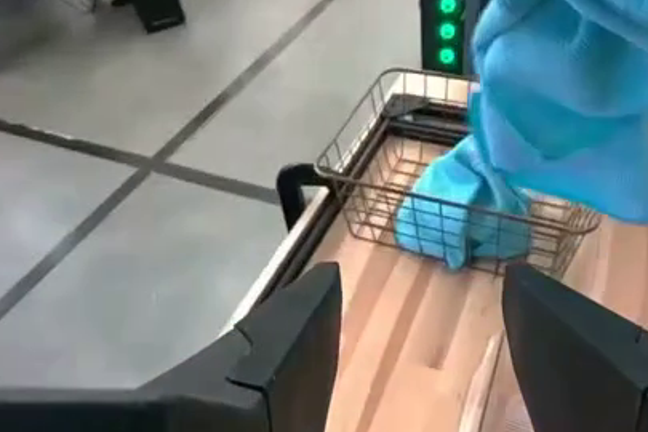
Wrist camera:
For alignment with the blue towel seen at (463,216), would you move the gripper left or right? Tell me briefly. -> The answer is right.
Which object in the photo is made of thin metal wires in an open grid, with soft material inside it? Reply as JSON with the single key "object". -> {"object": "wire basket"}
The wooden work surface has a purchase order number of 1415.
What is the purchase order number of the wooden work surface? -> 1415
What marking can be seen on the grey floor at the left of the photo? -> Dark straight lines cross each other on the floor.
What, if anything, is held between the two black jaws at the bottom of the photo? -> Nothing
